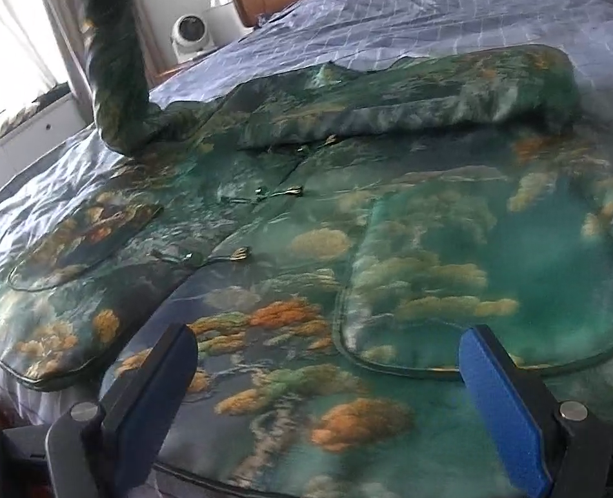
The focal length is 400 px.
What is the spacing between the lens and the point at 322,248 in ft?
0.769

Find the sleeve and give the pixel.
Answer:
[115, 51]

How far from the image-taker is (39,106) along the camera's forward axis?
1835 millimetres

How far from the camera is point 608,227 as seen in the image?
6.52 inches

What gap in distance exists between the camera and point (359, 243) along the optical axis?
0.225 metres

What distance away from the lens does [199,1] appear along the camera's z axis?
2.096 metres

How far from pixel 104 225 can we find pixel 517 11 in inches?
46.14

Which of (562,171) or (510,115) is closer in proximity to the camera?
(562,171)

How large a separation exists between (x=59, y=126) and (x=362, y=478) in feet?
8.073

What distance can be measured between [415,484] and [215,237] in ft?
0.760

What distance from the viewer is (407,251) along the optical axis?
203mm

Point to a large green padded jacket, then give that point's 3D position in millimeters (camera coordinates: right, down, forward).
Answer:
(386, 231), at (45, -10, 223)

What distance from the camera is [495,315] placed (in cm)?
15.3

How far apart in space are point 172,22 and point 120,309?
2.656m

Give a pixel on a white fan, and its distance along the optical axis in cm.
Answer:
[192, 35], 206.9 cm

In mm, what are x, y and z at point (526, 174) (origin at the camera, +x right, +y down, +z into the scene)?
(147, -48, 232)

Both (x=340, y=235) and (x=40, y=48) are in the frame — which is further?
(x=40, y=48)

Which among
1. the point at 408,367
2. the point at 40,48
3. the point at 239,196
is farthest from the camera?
the point at 40,48

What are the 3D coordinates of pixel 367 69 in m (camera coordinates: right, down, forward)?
(0.108, -0.320, 0.656)

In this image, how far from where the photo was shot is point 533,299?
0.152m
